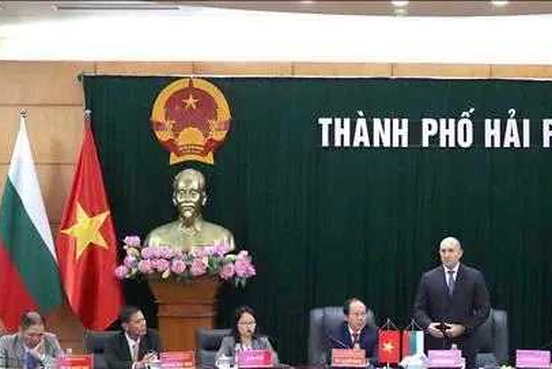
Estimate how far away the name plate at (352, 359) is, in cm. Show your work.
Edge pixels: (330, 359), (367, 359)
Real size: about 25.0 cm
Size in the image = 367 - 330 = 37 px
Focal length: about 1140 px
Depth = focal length * real size / size in the image = 1140 * 25.0 / 37 = 770.3 cm
